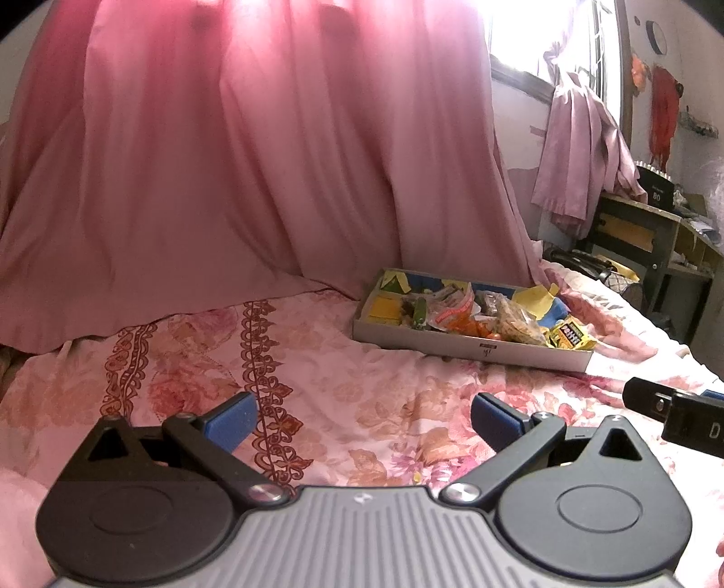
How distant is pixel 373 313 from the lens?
545mm

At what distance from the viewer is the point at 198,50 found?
0.423 metres

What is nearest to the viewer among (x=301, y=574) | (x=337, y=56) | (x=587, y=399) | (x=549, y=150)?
(x=301, y=574)

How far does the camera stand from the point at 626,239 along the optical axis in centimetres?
79.0

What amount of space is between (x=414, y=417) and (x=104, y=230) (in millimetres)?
546

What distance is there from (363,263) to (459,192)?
25.8 centimetres

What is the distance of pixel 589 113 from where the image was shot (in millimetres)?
703

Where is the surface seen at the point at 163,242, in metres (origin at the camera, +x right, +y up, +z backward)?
(-0.354, 0.127, -0.508)

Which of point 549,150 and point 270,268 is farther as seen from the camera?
point 549,150

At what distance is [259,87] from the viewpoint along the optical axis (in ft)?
1.384

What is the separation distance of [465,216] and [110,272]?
2.303ft

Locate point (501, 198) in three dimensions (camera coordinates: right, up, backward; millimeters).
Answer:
(276, 232, -608)

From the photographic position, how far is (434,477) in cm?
26.9

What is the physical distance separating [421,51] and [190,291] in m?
0.611

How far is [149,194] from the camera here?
47.1 cm

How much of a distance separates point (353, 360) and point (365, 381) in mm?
41

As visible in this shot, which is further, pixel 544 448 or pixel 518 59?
pixel 518 59

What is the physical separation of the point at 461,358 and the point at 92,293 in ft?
1.898

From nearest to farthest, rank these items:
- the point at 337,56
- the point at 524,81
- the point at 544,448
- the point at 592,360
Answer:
the point at 544,448, the point at 592,360, the point at 337,56, the point at 524,81

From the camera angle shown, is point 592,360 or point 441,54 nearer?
point 592,360

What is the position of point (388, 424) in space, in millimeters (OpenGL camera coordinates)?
(24, -112, -328)

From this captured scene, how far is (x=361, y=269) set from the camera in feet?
2.229

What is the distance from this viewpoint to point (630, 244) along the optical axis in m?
0.777
